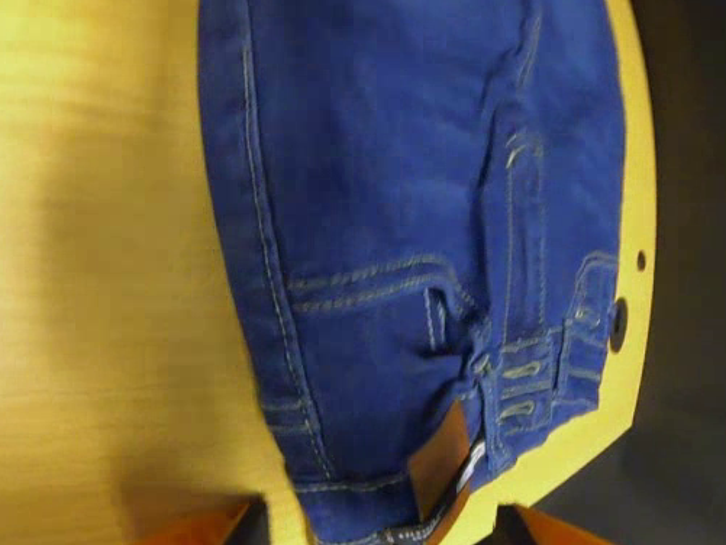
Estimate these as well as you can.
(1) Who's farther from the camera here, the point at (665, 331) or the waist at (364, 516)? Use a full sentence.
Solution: Out of the point at (665, 331) and the waist at (364, 516), the one further from the camera is the point at (665, 331).
